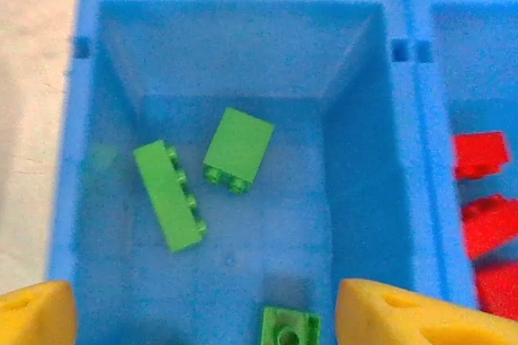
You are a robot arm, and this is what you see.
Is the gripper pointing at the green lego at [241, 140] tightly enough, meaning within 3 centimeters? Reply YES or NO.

NO

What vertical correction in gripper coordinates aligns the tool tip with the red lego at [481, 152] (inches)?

2.0 inches down

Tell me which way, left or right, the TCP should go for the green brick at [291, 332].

right

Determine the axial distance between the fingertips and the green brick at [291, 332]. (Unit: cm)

about 10.5 centimeters

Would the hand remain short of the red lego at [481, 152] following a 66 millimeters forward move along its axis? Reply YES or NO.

YES

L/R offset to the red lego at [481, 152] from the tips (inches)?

6.5 inches to the right

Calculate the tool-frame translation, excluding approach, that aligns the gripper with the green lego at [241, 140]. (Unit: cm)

2.4 centimeters to the right, 4.5 centimeters down

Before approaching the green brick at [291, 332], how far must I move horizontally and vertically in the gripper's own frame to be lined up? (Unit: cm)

5.0 centimeters to the right, 13.3 centimeters down

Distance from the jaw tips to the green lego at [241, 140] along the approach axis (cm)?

about 16.8 centimeters

